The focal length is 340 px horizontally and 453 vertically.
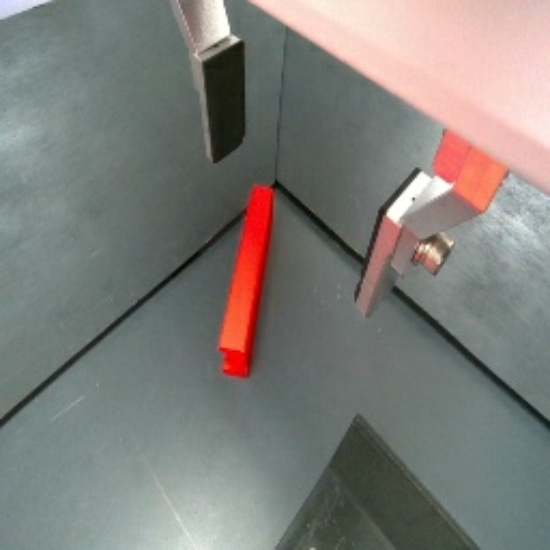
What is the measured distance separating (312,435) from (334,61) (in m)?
0.30

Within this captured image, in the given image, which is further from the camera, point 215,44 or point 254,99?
point 254,99

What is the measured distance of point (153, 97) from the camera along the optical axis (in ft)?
1.09

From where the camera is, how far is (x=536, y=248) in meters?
0.28

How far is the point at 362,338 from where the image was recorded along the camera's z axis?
0.32 meters

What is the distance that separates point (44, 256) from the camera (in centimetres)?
29.0

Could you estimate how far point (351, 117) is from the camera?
366 millimetres

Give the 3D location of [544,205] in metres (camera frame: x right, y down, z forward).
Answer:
(0.233, -0.046, 0.281)

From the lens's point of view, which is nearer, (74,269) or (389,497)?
(389,497)

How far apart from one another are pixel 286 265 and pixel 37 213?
0.766ft

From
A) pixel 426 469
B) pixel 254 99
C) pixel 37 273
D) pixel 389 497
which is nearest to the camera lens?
pixel 389 497

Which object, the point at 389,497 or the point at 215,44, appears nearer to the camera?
the point at 215,44

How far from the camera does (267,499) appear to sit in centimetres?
25.7

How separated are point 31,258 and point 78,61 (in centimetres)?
13.8

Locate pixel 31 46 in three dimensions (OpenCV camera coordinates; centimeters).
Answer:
(-20.0, -14.6, 28.1)

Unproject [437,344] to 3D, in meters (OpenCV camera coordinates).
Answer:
(0.161, 0.048, 0.318)

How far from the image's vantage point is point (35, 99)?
0.28m

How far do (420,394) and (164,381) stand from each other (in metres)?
0.23

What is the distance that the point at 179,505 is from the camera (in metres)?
0.26

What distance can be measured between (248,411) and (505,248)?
0.25m

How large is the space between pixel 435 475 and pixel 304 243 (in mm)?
206

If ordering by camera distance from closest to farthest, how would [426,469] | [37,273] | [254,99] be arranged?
[426,469] < [37,273] < [254,99]

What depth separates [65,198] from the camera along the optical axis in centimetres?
29.7
